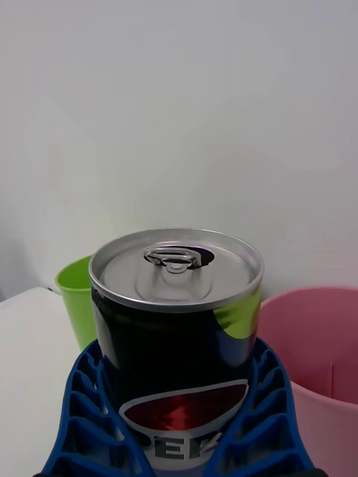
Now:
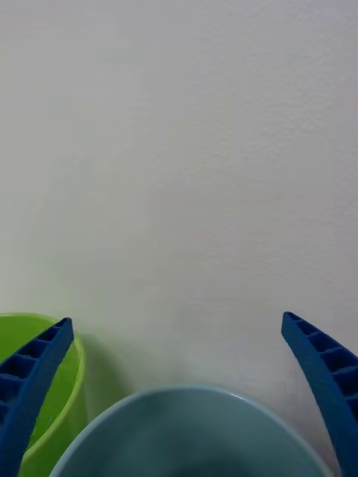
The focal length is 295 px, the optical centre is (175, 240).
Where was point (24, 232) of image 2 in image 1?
[124, 206]
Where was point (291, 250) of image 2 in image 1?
[230, 184]
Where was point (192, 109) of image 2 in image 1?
[185, 134]
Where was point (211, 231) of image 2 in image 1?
[200, 183]
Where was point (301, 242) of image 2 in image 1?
[233, 180]
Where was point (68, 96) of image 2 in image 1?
[139, 138]
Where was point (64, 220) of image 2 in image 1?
[141, 194]
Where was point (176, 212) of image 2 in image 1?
[185, 178]
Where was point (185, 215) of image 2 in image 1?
[189, 178]
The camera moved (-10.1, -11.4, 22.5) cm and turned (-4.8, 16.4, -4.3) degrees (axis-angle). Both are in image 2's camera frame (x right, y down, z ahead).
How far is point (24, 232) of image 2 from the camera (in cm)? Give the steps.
Match in image 1: (124, 206)
Lens distortion: small
With the camera's turn undone = (124, 206) rotated by (4.8, -16.4, 4.3) degrees = (32, 168)
Parallax in y = 168 - 232 = -64 px
Pixels from centre = 168 - 240 = -72 px
Depth = (focal length * move down - pixels from centre * move ahead) / parallax = (295 * (-11.4) - (-72) * 22.5) / (-64) = (-3363 - (-1620)) / (-64) = -1743 / (-64) = 27.2 cm
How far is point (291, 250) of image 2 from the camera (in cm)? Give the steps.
Match in image 1: (230, 184)
Lens distortion: small
With the camera's turn undone = (230, 184) rotated by (4.8, -16.4, 4.3) degrees = (150, 160)
Parallax in x = 150 - 291 = -141 px
Pixels from centre = 150 - 175 = -25 px
Depth = (focal length * move right - pixels from centre * move ahead) / parallax = (295 * (-10.1) - (-25) * 22.5) / (-141) = (-2979.5 - (-562.5)) / (-141) = -2417 / (-141) = 17.1 cm
